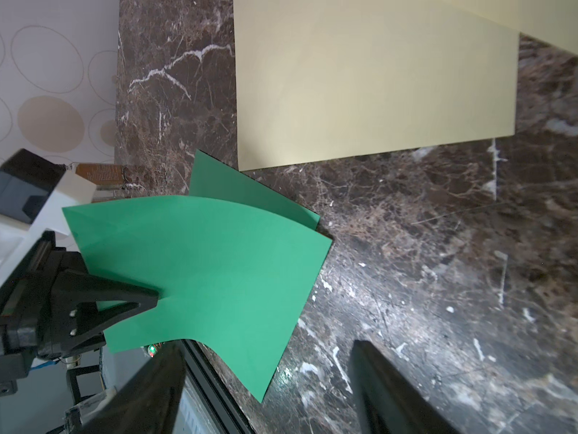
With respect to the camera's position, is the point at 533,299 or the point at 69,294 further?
the point at 69,294

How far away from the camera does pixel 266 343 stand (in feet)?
0.777

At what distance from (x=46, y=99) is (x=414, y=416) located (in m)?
0.676

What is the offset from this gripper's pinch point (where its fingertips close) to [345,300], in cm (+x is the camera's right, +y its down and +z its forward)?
(4.9, 0.7, 8.8)

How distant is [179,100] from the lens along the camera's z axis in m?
0.307

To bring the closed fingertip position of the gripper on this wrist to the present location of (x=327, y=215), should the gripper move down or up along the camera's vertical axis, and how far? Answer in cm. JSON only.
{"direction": "up", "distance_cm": 5.1}

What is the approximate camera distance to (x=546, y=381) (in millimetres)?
125

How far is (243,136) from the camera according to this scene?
0.236 meters

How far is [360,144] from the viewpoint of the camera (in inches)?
6.59

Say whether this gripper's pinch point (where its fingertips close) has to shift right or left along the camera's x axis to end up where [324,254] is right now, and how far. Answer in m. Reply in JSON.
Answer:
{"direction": "right", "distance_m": 0.035}

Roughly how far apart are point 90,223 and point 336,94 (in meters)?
0.184

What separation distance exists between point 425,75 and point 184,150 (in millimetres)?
271

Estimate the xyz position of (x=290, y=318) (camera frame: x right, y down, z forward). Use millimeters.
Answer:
(0, 83, 216)

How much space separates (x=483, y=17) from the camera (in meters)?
0.127

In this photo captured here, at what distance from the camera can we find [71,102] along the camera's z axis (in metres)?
0.457

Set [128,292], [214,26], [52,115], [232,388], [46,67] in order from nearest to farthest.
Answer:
[128,292]
[214,26]
[232,388]
[46,67]
[52,115]

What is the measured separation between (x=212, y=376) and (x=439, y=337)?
269mm

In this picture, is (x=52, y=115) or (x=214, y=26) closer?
(x=214, y=26)

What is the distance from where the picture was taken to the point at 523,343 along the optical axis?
0.420ft

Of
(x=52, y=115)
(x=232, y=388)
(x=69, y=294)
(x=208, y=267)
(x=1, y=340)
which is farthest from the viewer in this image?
(x=52, y=115)

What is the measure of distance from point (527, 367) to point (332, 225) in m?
0.116

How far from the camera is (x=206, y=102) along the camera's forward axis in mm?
271

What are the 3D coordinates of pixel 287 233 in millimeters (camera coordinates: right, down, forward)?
(-3, 13, 207)

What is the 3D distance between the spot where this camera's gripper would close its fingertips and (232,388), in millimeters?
239

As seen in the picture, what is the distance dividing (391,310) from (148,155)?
400 millimetres

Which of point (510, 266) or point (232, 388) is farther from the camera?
point (232, 388)

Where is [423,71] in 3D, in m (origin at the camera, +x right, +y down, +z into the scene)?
(0.074, -0.076, 0.143)
